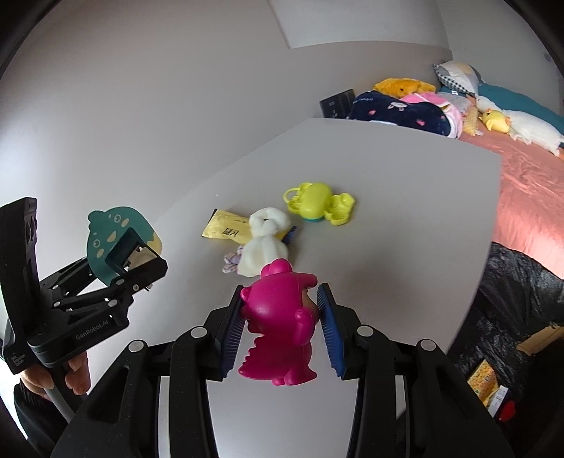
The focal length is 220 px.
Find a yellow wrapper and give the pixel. x=226, y=231
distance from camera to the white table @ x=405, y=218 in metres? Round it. 0.21
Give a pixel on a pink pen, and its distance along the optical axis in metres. pink pen not found
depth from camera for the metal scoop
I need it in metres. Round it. metal scoop not visible
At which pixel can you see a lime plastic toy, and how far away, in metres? x=317, y=204, 0.23 m
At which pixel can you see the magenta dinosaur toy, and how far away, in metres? x=279, y=317, 0.09 m
